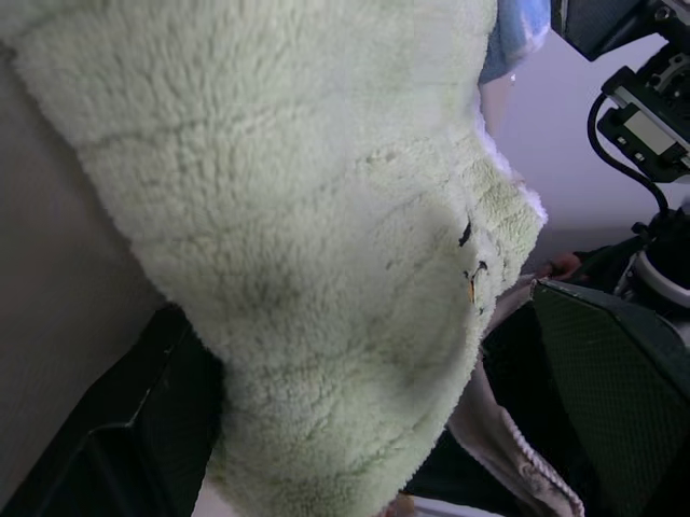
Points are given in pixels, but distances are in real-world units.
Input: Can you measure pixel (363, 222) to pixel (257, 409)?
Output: roughly 1.4 in
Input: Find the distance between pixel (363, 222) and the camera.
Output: I'd estimate 3.0 in.
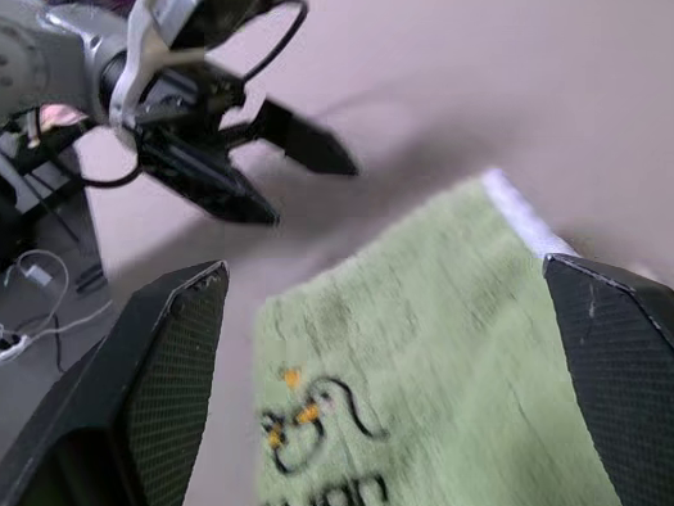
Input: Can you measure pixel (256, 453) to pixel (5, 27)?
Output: roughly 9.9 in
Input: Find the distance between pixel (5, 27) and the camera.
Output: I'd estimate 10.4 in.
